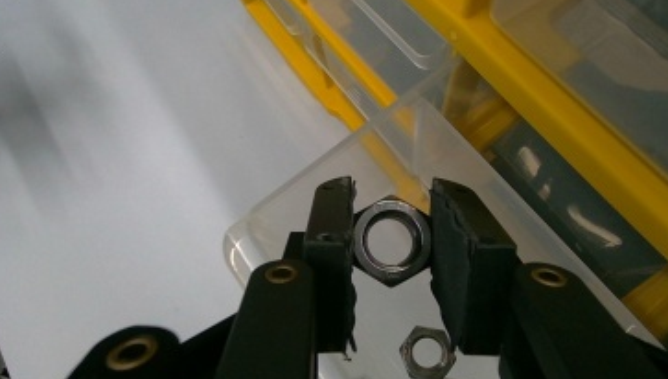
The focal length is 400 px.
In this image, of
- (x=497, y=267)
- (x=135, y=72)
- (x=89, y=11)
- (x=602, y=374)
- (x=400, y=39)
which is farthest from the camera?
(x=89, y=11)

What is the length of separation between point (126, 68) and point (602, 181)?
0.422 meters

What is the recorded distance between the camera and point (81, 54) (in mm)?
413

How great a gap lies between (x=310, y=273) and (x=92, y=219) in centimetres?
35.0

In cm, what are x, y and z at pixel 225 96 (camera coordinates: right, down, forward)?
(-9.9, -8.6, 37.0)

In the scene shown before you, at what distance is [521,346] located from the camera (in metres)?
0.067

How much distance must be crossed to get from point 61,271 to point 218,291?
0.141 meters

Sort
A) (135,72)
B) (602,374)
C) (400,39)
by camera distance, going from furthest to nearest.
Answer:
1. (135,72)
2. (400,39)
3. (602,374)

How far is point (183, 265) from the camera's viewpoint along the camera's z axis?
328 millimetres

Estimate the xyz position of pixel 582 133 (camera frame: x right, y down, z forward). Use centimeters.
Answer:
(6.2, -1.4, 9.7)

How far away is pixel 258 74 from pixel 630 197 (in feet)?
1.083

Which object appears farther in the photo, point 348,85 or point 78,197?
point 78,197

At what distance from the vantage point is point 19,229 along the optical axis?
0.363 metres

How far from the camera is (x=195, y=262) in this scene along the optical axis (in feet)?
1.073

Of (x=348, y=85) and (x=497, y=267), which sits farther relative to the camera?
(x=348, y=85)

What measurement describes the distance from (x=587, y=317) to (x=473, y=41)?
3.15 inches

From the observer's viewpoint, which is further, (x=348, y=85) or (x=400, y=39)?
(x=348, y=85)

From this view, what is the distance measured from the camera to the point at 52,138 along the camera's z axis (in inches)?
15.23

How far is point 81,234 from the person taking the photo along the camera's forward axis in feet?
1.152

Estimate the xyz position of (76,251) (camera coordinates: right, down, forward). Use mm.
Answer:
(-218, 52, 347)

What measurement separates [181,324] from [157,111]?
194 millimetres

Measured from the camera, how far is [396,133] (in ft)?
0.447

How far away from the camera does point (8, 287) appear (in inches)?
13.66
